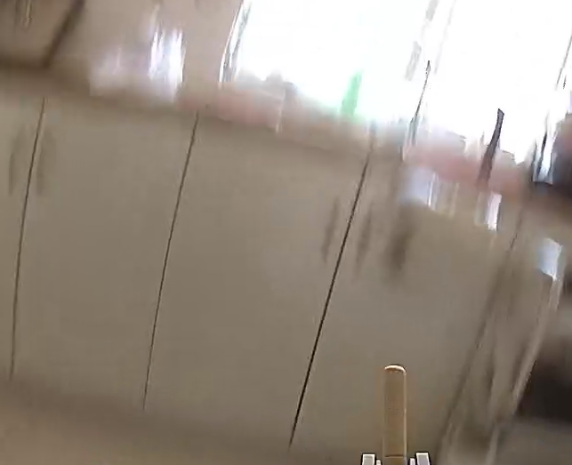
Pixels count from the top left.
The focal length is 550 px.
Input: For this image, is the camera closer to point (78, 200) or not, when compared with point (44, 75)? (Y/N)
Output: Y
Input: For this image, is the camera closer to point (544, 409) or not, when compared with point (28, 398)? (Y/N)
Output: Y
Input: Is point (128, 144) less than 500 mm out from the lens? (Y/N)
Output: N
